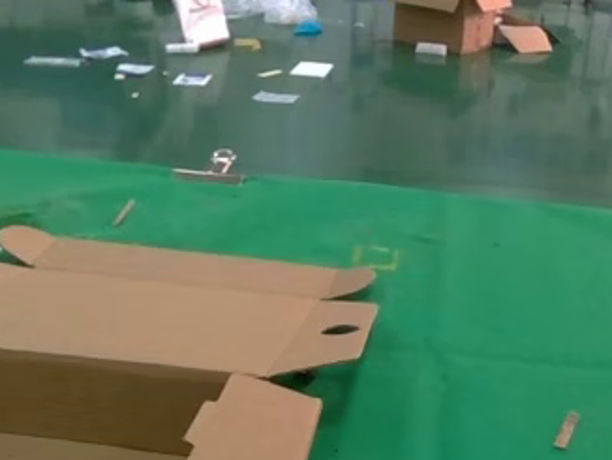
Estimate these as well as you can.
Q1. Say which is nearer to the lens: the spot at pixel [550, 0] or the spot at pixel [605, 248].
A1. The spot at pixel [605, 248] is closer to the camera.

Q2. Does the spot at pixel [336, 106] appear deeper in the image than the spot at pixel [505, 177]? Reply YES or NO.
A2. YES

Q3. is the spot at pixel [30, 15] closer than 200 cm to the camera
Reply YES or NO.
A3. NO

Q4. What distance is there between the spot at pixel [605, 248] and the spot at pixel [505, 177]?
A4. Straight line: 210 cm.

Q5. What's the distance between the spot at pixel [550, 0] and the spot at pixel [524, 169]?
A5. 296 cm

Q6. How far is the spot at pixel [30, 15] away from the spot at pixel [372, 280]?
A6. Just about 435 cm.

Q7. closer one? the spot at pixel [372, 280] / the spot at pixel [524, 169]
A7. The spot at pixel [372, 280] sits closer.

